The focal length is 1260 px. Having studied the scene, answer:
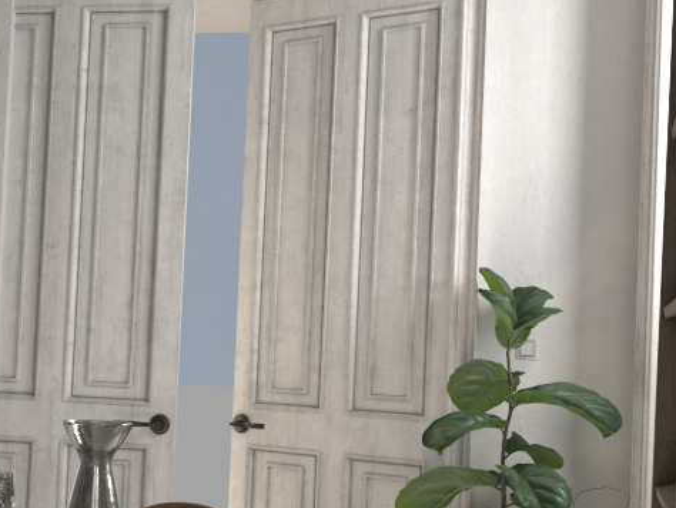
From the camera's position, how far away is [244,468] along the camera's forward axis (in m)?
5.29

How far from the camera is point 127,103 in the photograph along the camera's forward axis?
516 cm

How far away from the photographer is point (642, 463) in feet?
14.0

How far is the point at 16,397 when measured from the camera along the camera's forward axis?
16.8 ft

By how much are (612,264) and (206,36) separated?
137 feet

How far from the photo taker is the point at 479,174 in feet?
15.7

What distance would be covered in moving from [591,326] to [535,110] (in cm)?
83

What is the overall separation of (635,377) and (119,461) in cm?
205

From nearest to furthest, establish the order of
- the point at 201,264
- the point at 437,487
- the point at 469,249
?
the point at 437,487
the point at 469,249
the point at 201,264

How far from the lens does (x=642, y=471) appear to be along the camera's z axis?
4274mm

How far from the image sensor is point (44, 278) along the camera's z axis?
16.9 ft

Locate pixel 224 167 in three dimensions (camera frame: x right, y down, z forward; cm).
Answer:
(-419, -317, 4667)

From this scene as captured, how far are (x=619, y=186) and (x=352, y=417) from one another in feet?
4.46

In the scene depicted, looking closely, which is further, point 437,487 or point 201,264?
point 201,264

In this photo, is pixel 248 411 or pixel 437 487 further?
pixel 248 411

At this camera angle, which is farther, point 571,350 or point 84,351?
point 84,351

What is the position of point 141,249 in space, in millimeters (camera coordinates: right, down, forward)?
(-793, -20, 5095)

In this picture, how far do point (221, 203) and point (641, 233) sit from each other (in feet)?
141

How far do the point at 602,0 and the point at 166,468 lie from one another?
96.7 inches

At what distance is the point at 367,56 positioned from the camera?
16.9ft

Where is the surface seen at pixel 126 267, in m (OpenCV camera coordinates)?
(-0.86, 0.06, 5.10)

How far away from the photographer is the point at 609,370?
466 cm

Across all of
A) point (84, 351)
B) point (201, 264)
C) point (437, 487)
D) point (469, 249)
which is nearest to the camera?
point (437, 487)
